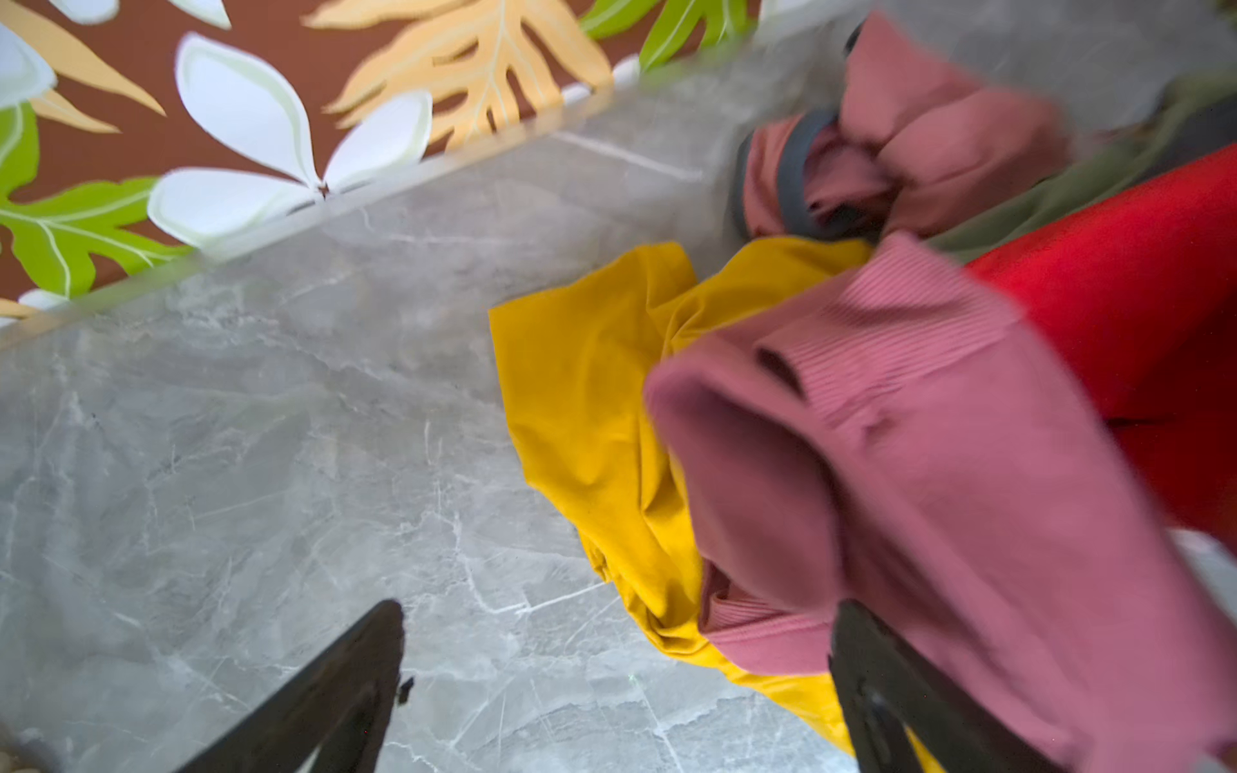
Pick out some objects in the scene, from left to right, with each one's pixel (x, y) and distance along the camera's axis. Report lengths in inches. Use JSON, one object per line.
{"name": "yellow shirt", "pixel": [575, 361], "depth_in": 10.9}
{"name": "dusty pink garment", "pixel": [919, 144], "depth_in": 8.7}

